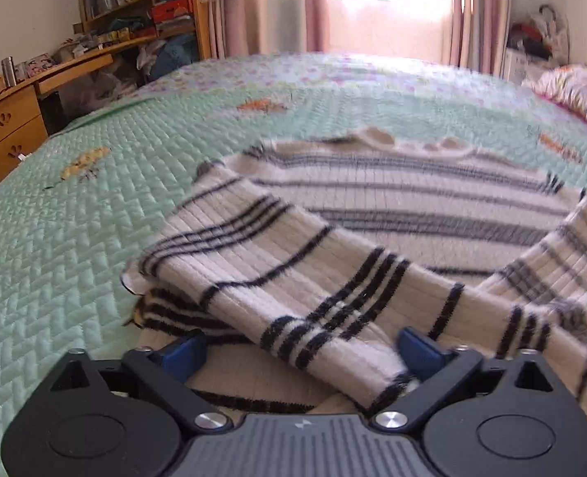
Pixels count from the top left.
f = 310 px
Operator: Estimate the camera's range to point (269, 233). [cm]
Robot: Approx. 19.2 centimetres.
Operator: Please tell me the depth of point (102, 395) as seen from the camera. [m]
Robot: Approx. 0.059 metres.
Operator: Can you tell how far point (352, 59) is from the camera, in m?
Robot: Approx. 1.031 metres.
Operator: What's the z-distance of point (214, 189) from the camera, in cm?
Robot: Approx. 23.2 centimetres.
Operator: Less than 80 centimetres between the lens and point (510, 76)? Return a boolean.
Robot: False
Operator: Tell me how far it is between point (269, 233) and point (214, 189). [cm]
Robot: Approx. 7.1 centimetres.
